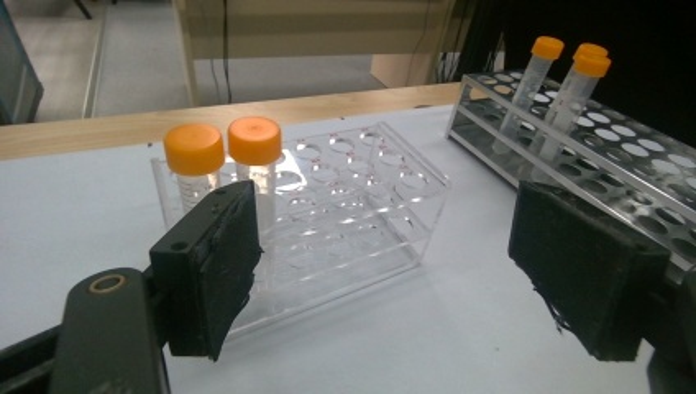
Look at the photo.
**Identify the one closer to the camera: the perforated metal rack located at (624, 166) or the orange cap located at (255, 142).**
orange cap

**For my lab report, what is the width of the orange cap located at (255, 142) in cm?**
2.0

